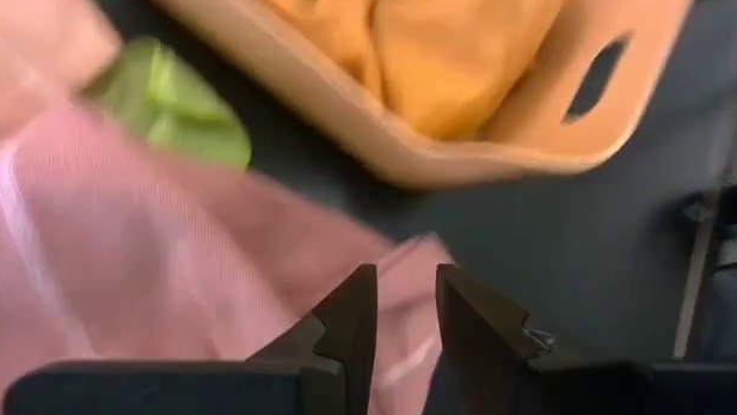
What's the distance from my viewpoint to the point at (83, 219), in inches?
approx. 6.2 in

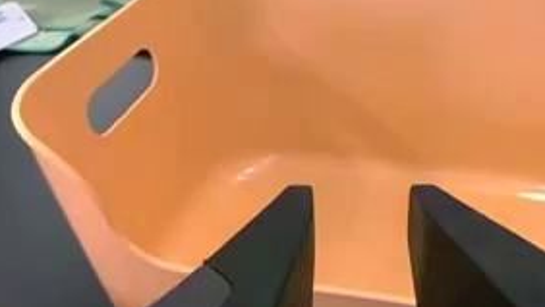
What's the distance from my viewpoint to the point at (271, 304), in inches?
approx. 2.6 in

